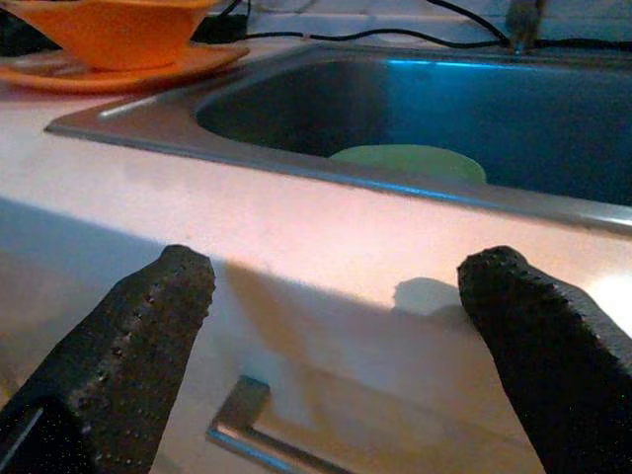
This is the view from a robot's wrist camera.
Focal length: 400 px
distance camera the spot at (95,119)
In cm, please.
23.8 cm
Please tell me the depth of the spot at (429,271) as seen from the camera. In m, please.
0.117 m
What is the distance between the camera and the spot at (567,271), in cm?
10.9 cm
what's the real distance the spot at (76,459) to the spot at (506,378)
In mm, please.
80 mm
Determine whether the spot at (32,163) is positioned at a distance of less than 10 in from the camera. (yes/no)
yes
